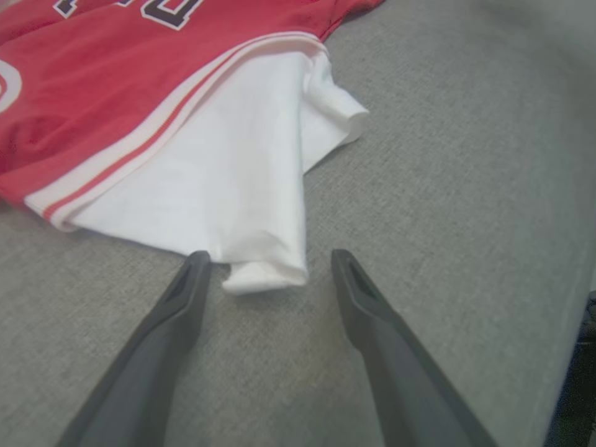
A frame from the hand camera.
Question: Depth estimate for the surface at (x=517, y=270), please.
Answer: I'd say 0.126 m.

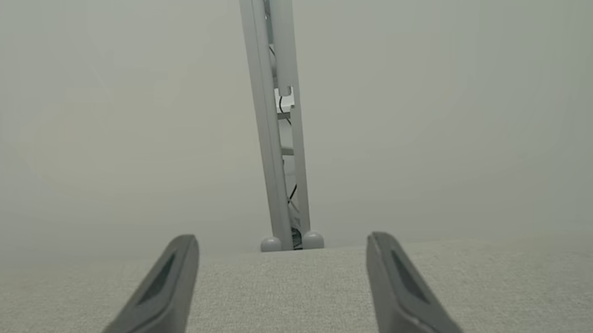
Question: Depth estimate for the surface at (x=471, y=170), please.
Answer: I'd say 0.703 m.

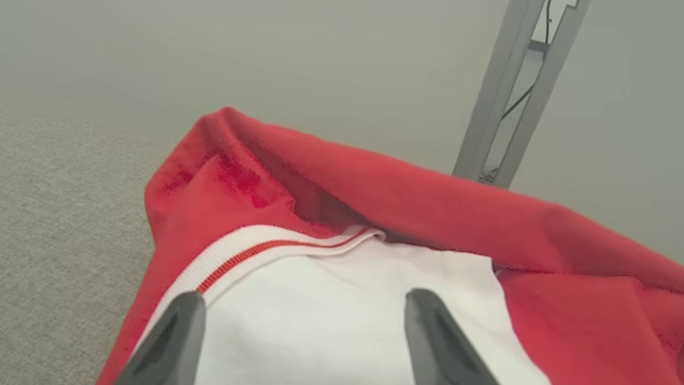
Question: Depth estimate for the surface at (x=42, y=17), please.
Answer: I'd say 0.695 m.

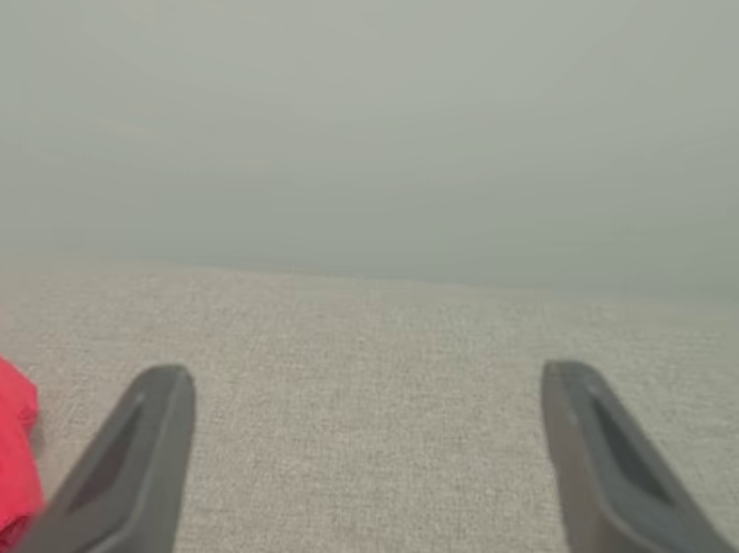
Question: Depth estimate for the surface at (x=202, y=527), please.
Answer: I'd say 0.273 m.

